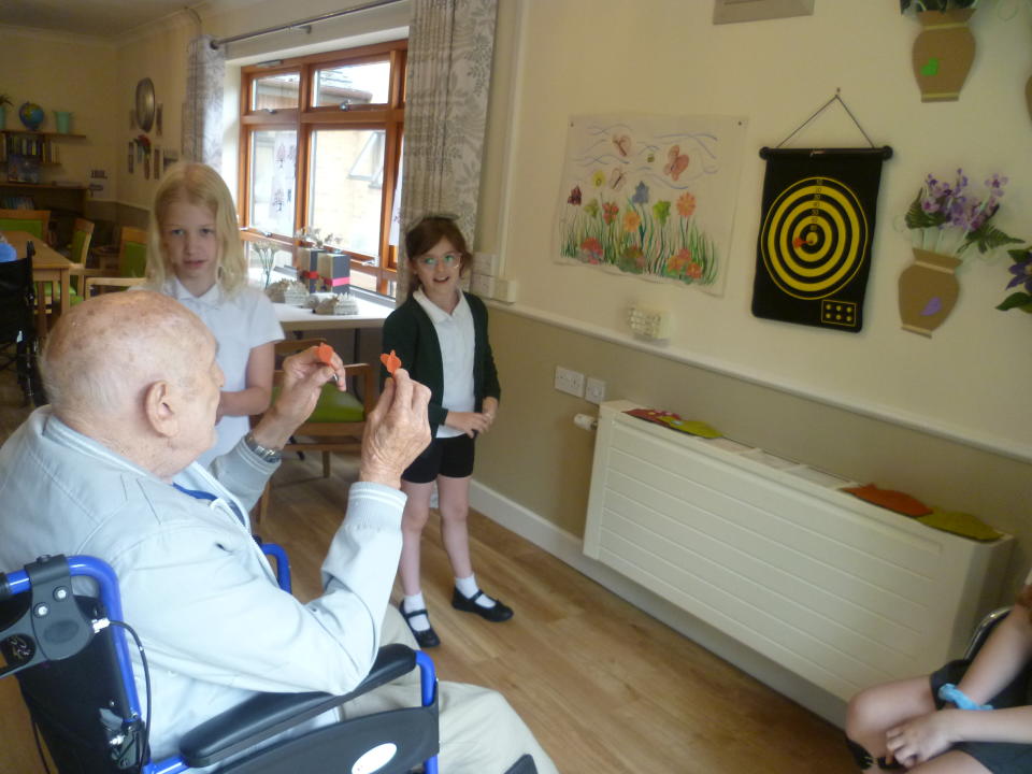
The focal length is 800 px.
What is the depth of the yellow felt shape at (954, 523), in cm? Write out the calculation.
Edges: (924, 515), (1000, 538)
Actual size ≈ 18.8 cm
Size in the image = √((1000 − 924)² + (538 − 515)²) = 79 px
Distance = focal length × actual size / size in the image = 800 × 18.8 / 79 = 190.4 cm
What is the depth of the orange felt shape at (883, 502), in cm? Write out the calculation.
Edges: (848, 486), (928, 515)
Actual size ≈ 21.4 cm
Size in the image = √((928 − 848)² + (515 − 486)²) = 85 px
Distance = focal length × actual size / size in the image = 800 × 21.4 / 85 = 201.4 cm
